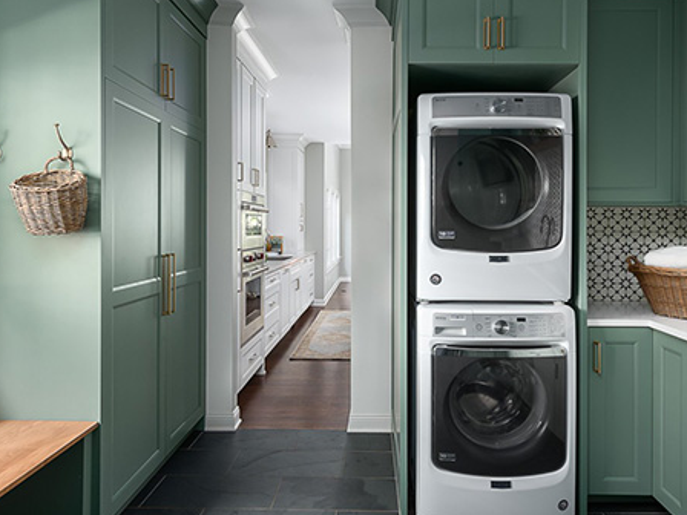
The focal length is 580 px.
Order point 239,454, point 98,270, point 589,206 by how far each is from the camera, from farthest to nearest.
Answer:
point 239,454 > point 589,206 > point 98,270

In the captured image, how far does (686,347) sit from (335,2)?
247cm

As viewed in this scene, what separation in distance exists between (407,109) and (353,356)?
1676mm

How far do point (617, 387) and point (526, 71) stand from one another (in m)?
1.40

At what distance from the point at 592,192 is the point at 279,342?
4.07m

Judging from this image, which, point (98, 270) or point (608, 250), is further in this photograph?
point (608, 250)

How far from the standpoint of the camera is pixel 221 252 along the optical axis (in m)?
3.47

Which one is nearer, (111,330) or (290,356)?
(111,330)

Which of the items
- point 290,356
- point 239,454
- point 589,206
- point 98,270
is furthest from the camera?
point 290,356

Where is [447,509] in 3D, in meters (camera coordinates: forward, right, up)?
(2.36, 0.42, -1.01)

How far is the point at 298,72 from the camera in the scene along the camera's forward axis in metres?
4.71

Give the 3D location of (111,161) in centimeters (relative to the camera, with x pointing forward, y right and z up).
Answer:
(219, -85, 36)

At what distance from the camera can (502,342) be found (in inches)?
89.1

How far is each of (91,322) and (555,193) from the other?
5.99 ft

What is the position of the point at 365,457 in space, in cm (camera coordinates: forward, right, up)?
(311, 13, -105)

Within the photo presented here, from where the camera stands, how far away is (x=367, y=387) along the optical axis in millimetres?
3478

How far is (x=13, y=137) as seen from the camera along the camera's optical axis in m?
2.11

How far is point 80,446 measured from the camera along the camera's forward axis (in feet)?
7.02

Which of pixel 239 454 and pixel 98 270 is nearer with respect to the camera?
pixel 98 270

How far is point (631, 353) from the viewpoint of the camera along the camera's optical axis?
2.39m

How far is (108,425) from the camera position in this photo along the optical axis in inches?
89.1

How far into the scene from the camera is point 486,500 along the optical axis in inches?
91.4

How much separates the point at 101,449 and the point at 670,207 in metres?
2.70
